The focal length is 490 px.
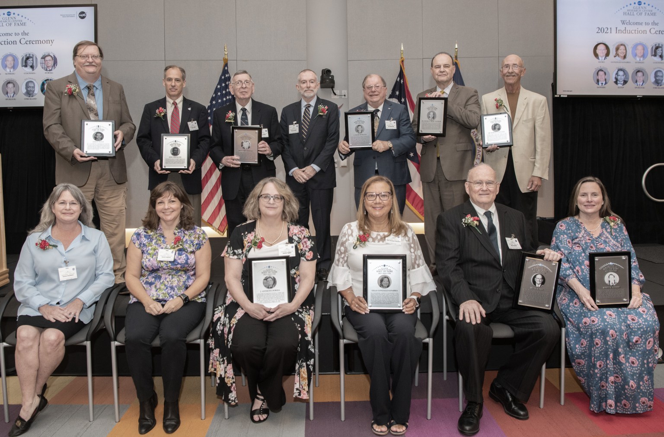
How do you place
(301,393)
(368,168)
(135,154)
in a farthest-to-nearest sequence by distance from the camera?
(135,154) > (368,168) > (301,393)

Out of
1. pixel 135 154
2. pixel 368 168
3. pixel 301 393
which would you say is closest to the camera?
pixel 301 393

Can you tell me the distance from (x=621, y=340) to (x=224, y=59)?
546 cm

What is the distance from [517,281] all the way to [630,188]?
464cm

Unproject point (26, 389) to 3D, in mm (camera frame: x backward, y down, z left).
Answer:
(-2883, 1001, 1786)

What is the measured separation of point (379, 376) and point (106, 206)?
2778 millimetres

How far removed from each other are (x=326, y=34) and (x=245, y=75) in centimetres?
214

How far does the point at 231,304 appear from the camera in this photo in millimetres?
3096

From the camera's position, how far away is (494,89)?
686 centimetres

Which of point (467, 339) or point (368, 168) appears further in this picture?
point (368, 168)

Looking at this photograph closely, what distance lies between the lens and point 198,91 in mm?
6879

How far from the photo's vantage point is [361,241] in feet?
10.2

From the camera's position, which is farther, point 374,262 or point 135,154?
point 135,154

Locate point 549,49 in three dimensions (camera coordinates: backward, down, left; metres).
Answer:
(-6.84, -2.35, -3.02)

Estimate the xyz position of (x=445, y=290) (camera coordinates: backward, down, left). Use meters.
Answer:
(-3.15, 0.46, -0.72)

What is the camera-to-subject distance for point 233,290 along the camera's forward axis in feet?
9.92

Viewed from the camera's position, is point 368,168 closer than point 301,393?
No

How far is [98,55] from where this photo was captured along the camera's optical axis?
405 centimetres

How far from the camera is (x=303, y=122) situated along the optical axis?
427cm

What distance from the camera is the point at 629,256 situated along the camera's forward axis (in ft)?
9.97

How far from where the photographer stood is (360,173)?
4.29 meters

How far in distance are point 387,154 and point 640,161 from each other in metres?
4.32

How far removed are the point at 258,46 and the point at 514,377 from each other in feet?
18.2
